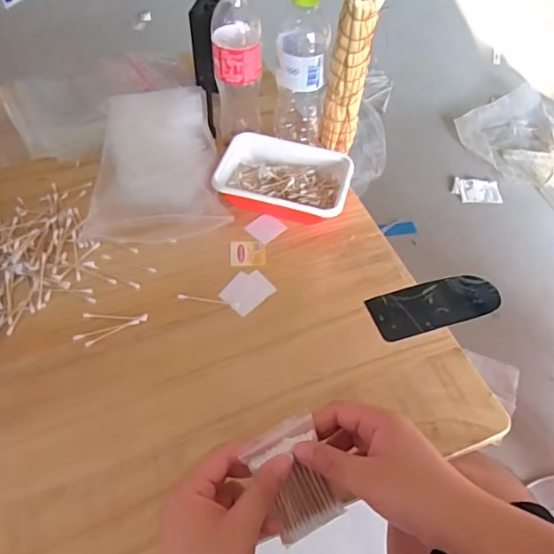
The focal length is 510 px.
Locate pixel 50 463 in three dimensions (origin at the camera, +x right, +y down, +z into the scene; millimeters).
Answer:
(-208, 171, 470)

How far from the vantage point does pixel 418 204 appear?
1.346 m

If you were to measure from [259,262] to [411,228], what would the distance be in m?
0.767

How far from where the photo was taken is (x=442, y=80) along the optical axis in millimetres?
1588

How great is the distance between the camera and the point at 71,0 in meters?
1.783

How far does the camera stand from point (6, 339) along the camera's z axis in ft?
1.780

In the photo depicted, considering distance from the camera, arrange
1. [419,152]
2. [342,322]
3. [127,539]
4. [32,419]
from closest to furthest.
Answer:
1. [127,539]
2. [32,419]
3. [342,322]
4. [419,152]

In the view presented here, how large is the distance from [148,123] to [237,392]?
37.8 centimetres

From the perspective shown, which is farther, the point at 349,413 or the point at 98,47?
the point at 98,47

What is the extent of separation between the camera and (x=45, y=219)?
0.640 m

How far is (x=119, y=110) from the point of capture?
684 mm

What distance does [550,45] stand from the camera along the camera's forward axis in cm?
171.4

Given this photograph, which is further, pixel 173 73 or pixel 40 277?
pixel 173 73

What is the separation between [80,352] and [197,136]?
12.52 inches

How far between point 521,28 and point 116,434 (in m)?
1.944

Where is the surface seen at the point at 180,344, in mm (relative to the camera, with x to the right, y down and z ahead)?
(-104, 73, 551)

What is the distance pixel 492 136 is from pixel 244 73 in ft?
3.499

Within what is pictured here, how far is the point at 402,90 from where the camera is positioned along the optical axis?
5.141ft

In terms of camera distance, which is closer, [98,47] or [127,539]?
[127,539]

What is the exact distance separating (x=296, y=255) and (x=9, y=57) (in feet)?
5.401

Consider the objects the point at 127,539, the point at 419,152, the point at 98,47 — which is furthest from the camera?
the point at 98,47

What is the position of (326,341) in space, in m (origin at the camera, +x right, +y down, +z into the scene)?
(0.054, 0.070, 0.559)

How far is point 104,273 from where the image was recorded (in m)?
0.598
